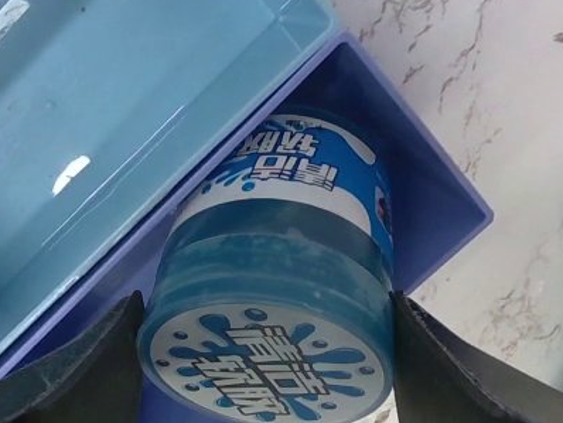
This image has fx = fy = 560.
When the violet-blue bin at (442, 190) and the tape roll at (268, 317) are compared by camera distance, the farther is the violet-blue bin.
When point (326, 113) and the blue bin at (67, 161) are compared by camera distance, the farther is the blue bin at (67, 161).
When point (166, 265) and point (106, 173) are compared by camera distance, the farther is point (106, 173).
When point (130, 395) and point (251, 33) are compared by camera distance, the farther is point (251, 33).
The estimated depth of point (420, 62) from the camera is 21.9 centimeters.
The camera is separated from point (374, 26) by 21.1 centimeters.
